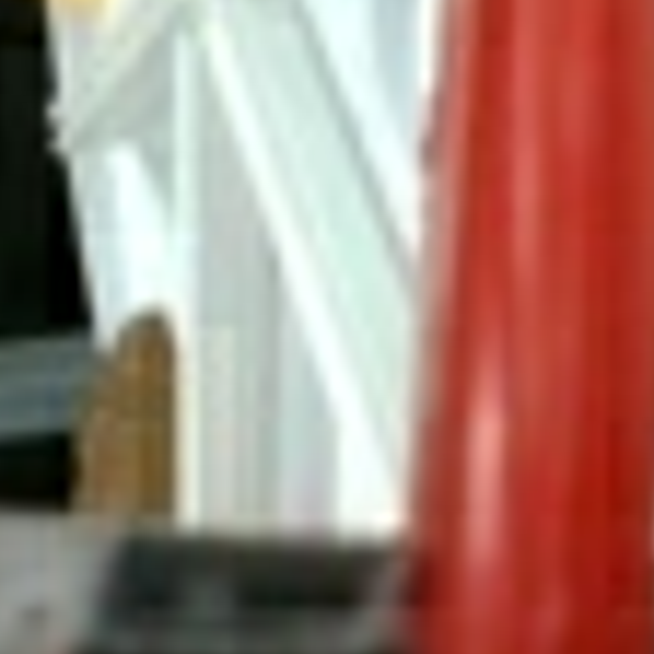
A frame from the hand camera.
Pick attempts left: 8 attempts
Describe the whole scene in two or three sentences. This is a blurry close-up with a tall, glossy red object filling the right side. Behind it is a white structure with upright and slanted parts, next to a brown piece with a rounded top. Dark areas show on the left, and there is a grey and black surface along the bottom.
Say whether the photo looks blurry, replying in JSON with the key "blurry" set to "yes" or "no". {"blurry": "yes"}
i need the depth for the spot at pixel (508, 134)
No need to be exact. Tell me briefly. About 6cm from the camera.
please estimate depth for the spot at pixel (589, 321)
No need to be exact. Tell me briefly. That's 6cm.
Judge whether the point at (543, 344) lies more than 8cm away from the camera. Nope.
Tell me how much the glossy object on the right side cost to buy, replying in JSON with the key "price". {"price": "can't tell from the photo"}
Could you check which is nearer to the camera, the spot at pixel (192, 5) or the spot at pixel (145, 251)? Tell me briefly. Looks like the spot at pixel (192, 5).
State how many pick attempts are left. 8 attempts
